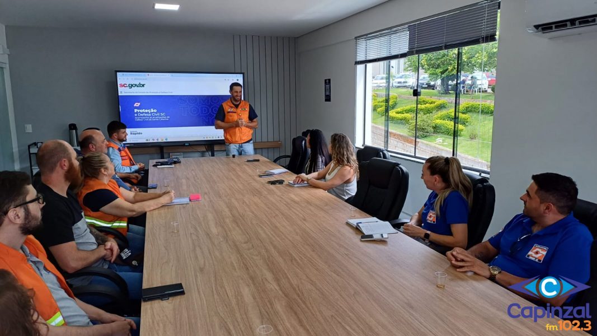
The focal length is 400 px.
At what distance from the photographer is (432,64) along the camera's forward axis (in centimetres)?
480

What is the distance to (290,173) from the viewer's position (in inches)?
178

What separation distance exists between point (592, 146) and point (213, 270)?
9.45ft

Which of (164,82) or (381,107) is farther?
(164,82)

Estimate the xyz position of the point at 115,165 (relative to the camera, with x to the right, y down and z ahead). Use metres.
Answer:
(-2.30, -0.03, 5.01)

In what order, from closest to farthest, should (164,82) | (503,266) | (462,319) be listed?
(462,319)
(503,266)
(164,82)

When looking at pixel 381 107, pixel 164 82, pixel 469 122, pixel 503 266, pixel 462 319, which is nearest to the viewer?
pixel 462 319

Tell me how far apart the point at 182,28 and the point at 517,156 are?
583cm

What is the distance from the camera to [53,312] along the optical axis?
1567 mm

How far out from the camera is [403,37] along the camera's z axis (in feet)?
16.8

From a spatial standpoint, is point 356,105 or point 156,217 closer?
point 156,217

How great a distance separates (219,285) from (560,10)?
302 centimetres

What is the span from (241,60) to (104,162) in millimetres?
5596

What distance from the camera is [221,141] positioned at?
776 centimetres

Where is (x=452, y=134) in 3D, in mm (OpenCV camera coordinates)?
(1759, -381, 4566)

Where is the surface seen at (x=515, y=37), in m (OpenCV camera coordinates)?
(1.92, -1.15, 3.53)

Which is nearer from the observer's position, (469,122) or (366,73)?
(469,122)

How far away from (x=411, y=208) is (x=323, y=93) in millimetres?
2986

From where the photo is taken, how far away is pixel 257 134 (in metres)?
8.33

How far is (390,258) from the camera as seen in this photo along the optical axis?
6.72ft

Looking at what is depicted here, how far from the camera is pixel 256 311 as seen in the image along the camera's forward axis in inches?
60.8

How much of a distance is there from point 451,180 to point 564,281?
3.16 feet

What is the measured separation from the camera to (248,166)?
5070mm
